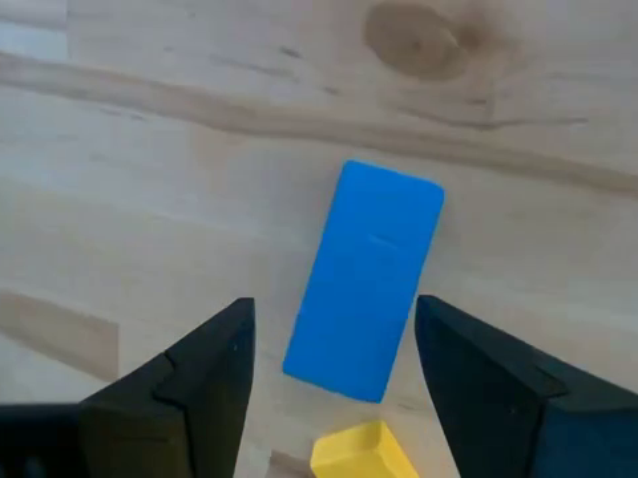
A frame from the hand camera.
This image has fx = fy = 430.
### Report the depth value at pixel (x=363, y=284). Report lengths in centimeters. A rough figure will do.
12 cm.

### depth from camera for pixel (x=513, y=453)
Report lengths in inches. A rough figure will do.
3 in.

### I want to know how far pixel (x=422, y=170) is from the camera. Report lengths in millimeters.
126 mm.

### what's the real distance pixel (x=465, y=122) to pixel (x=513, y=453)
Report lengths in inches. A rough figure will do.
3 in.

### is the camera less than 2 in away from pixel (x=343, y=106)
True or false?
False.

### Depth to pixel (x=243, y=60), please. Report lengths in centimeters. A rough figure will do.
13 cm.

